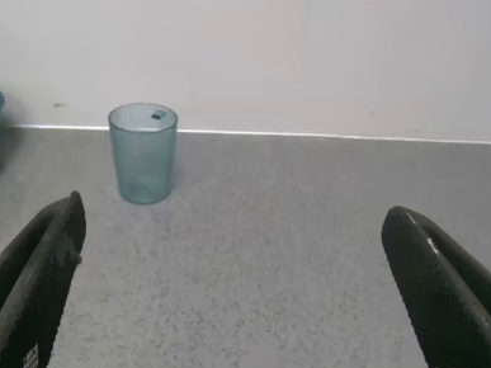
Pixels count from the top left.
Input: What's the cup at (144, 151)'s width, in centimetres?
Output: 7.4 cm.
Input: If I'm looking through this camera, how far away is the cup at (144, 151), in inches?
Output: 19.2 in.
